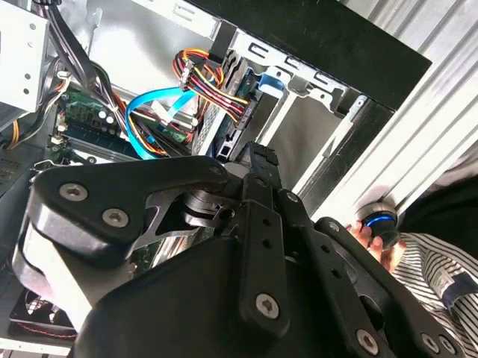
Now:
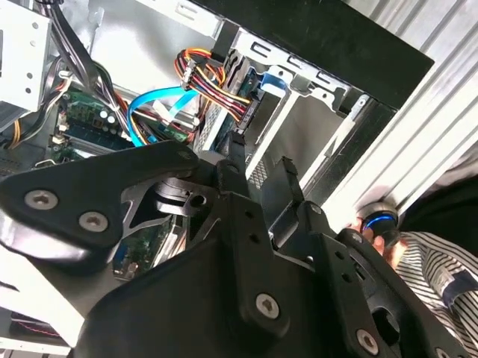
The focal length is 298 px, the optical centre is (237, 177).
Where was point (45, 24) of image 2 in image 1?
[43, 25]
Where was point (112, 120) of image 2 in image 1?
[111, 120]
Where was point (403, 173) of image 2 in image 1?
[402, 173]
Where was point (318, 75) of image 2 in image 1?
[316, 76]
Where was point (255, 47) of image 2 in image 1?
[252, 48]
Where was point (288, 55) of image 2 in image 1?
[286, 56]
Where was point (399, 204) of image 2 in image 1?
[398, 204]
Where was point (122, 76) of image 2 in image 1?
[121, 76]
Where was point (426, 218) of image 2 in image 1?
[426, 218]
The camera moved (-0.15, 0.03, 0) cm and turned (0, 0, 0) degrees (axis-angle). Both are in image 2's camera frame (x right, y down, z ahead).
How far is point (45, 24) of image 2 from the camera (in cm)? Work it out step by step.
In image 1: (43, 25)
Lens distortion: small
With the camera's turn undone = (43, 25) rotated by (0, 0, 0) degrees = (43, 25)
Disparity in x = 43 - 45 = -2 px, too small to triangulate
Depth ≈ 16.4 cm
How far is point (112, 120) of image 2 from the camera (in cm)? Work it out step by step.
In image 1: (111, 120)
Lens distortion: small
With the camera's turn undone = (111, 120) rotated by (0, 0, 0) degrees = (111, 120)
Disparity in x = 111 - 112 = -1 px, too small to triangulate
Depth ≈ 34.3 cm
